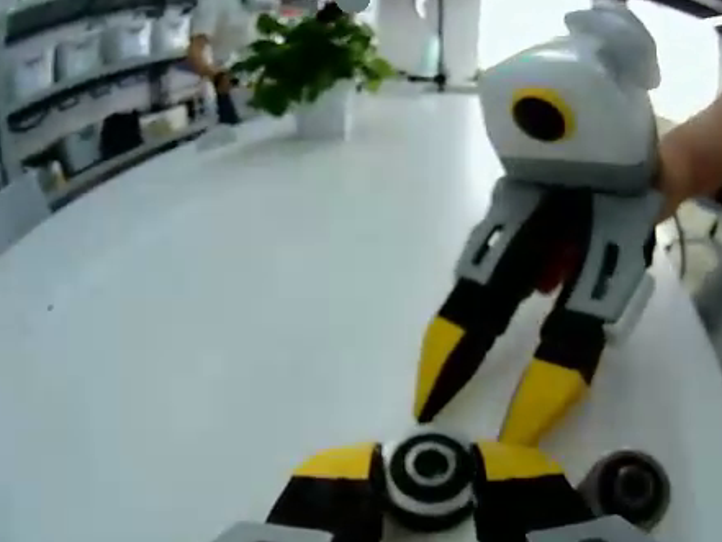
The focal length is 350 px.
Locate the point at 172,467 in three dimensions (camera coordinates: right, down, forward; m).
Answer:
(-0.100, 0.096, 0.137)

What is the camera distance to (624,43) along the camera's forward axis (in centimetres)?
8.0

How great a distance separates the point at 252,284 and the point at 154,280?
11.4cm

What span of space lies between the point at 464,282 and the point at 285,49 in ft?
2.178

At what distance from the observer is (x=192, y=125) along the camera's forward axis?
2.167m

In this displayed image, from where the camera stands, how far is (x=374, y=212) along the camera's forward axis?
36.0 cm

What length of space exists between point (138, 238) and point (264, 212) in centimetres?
17.9

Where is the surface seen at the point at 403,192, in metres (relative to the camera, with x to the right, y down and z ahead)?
(0.049, -0.093, 0.401)

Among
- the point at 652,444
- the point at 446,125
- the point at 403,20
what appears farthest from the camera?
the point at 403,20

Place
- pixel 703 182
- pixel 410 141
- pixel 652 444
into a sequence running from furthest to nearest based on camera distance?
pixel 410 141, pixel 703 182, pixel 652 444

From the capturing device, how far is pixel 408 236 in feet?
1.004

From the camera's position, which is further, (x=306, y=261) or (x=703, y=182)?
(x=306, y=261)

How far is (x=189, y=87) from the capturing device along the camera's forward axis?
7.648 feet

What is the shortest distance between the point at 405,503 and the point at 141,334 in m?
0.223

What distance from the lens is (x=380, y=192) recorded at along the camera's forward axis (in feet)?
1.343

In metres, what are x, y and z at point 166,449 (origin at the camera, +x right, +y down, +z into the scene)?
(-0.107, 0.091, 0.146)

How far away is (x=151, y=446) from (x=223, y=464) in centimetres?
4.9

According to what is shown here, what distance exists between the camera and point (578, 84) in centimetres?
9.2

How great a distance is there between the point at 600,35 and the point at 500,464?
6.14 inches

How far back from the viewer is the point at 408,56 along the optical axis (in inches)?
171.66

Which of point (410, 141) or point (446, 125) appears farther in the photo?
point (446, 125)

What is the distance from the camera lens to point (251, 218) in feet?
1.252

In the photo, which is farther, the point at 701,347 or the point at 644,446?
the point at 701,347
